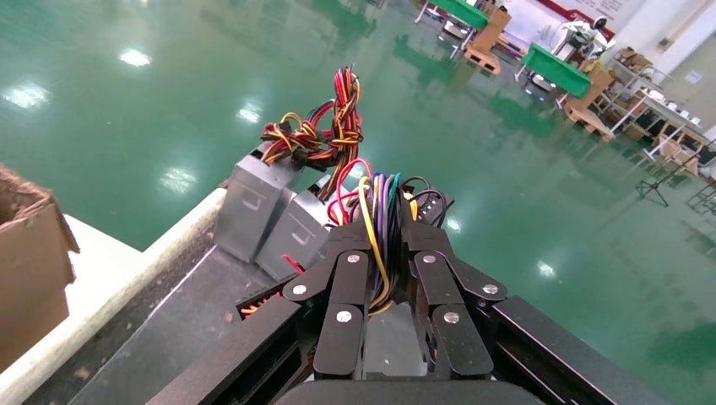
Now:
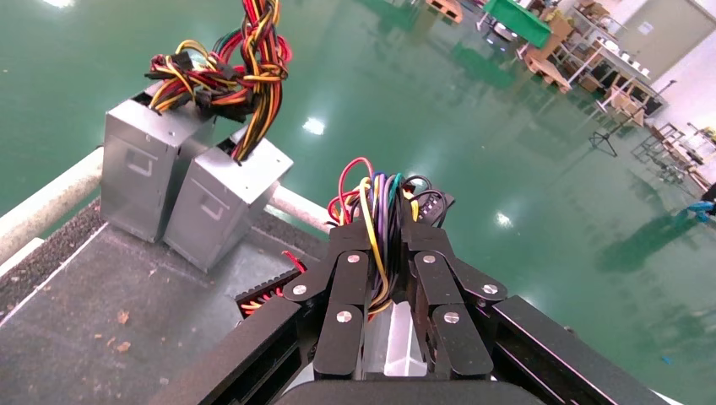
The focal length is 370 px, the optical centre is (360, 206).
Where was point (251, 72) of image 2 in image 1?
[337, 137]
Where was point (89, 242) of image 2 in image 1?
[204, 259]
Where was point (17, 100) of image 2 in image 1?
[116, 147]
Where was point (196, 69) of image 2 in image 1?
[294, 133]
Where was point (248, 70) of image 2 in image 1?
[336, 135]
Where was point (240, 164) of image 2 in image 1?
[323, 203]
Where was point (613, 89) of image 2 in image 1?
[661, 138]
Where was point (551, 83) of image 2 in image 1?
[593, 131]
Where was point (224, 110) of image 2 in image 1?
[312, 163]
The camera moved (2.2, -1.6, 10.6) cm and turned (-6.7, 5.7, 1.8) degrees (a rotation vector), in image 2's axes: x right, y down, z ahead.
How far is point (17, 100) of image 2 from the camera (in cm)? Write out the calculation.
Match in image 1: (116, 147)
Lens distortion: small
Without the rotation = (116, 147) rotated by (6.7, -5.7, -1.8) degrees = (49, 104)
Disparity in x = 49 - 17 = 32 px
Pixels from centre = 49 - 360 = -311 px
Depth = (focal length * move right - pixels from centre * move ahead) / disparity = (370 * 2.2 - (-311) * 10.6) / 32 = (814 - (-3296.6)) / 32 = 4110.6 / 32 = 128.5 cm
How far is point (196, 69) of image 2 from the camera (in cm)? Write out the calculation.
Match in image 1: (294, 133)
Lens distortion: small
Without the rotation = (294, 133) rotated by (6.7, -5.7, -1.8) degrees = (249, 87)
Disparity in x = 249 - 196 = 53 px
Pixels from centre = 249 - 360 = -111 px
Depth = (focal length * move right - pixels from centre * move ahead) / disparity = (370 * 2.2 - (-111) * 10.6) / 53 = (814 - (-1176.6)) / 53 = 1990.6 / 53 = 37.6 cm
